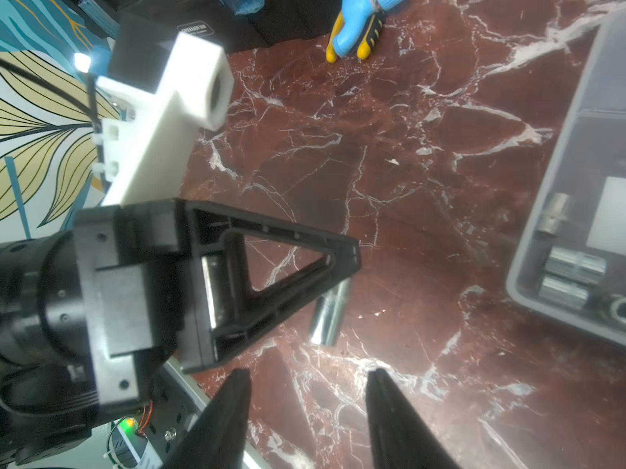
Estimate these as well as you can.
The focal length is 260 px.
- the point at (564, 441) distance from lens (centimeters): 17
- camera proximity the point at (186, 141) vs the point at (255, 191): point at (186, 141)
- the point at (491, 431) depth estimate (centimeters): 19
- the point at (432, 391) camera distance (centimeters): 21
- sensor-to-point at (406, 305) distance (centimeters): 23
- distance camera to the point at (495, 433) (centimeters): 19
